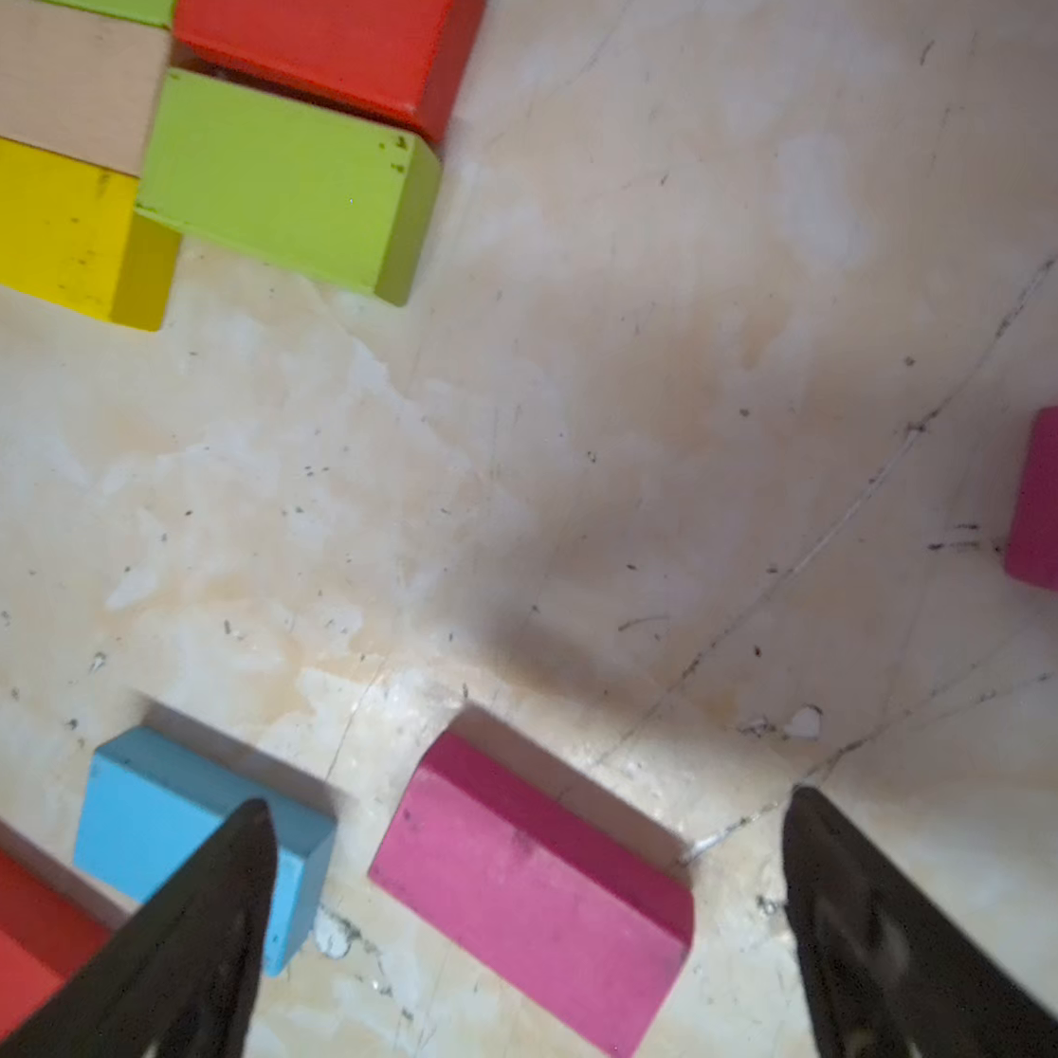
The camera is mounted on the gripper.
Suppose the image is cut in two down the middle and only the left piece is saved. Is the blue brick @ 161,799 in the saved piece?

yes

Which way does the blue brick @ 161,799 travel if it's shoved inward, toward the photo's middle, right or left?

right

